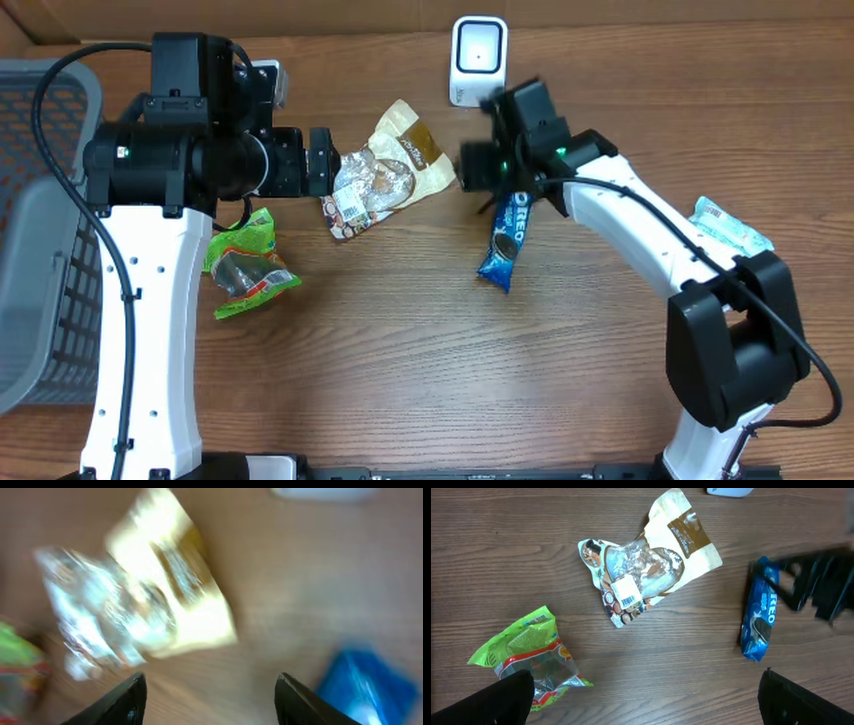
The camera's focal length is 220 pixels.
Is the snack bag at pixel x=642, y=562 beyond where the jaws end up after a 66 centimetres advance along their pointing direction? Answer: no
